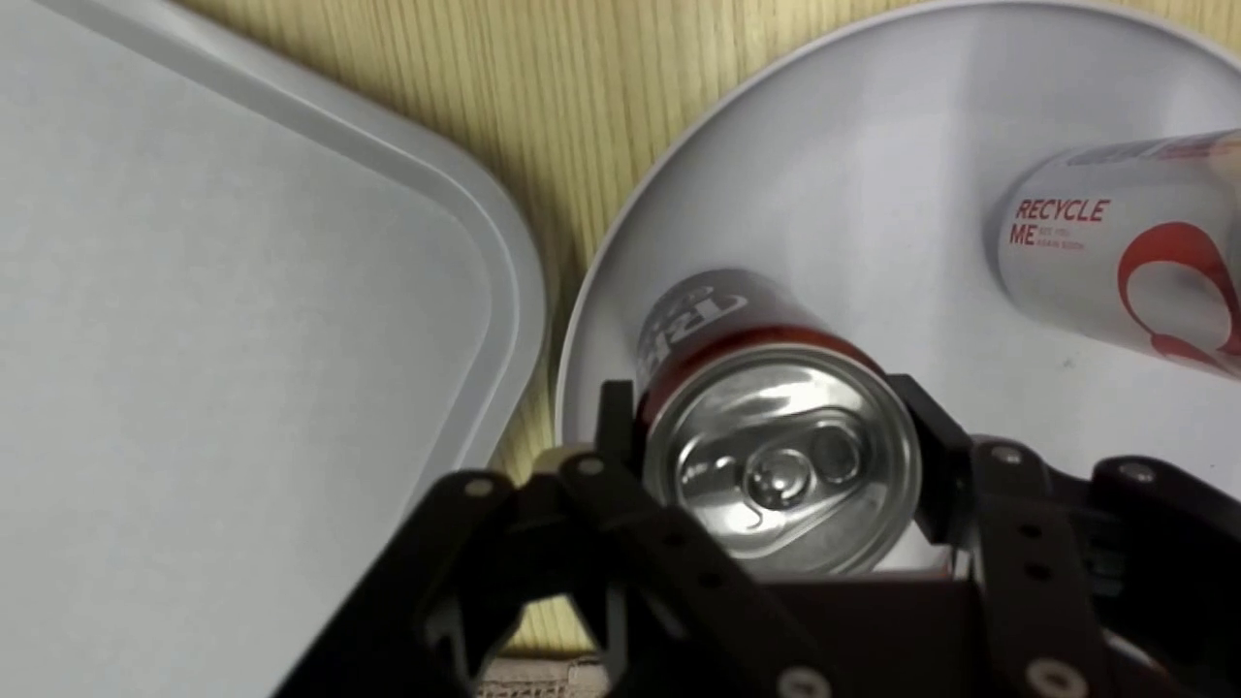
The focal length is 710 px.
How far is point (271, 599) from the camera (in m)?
0.261
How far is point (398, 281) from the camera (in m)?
0.234
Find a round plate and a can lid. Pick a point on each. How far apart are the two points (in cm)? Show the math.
Round plate: pixel (834, 185), depth ~ 22.6 cm
Can lid: pixel (781, 449), depth ~ 14.1 cm
Offset in the image plane ~ 7.9 cm
Depth offset = 22.6 - 14.1 = 8.5 cm
Straight-line distance = sqrt(offset in the image plane**2 + depth offset**2) = sqrt(7.9**2 + 8.5**2) = 11.6 cm
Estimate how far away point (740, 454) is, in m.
0.142
